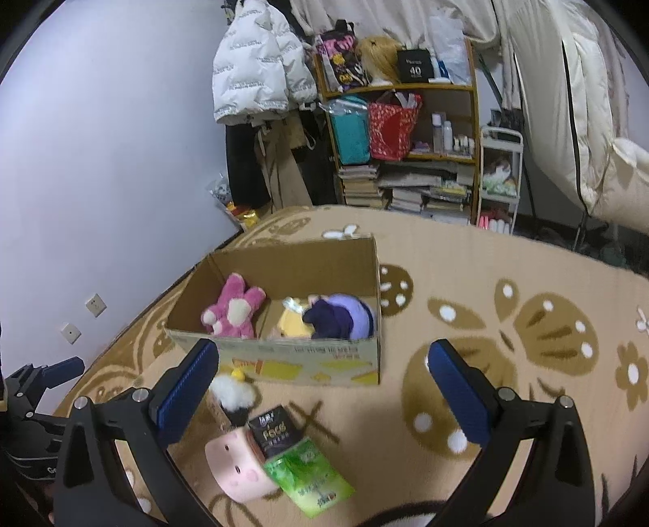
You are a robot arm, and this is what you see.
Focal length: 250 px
When you look at this picture and think about how far things are from the camera, which would you say is nearer, the spot at column 237, row 383 or the spot at column 147, row 191?
A: the spot at column 147, row 191
B: the spot at column 237, row 383

B

Quick one: depth of the spot at column 463, row 251?
A: 0.21 m
B: 0.82 m
C: 0.41 m
D: 0.11 m

C

Tell me the distance from the viewpoint to the spot at column 479, row 410.
A: 0.03 m
B: 0.06 m
C: 0.28 m
D: 0.13 m

B

distance camera the spot at column 426, row 363
A: 0.12 m
B: 0.18 m
C: 0.39 m
D: 0.27 m

D

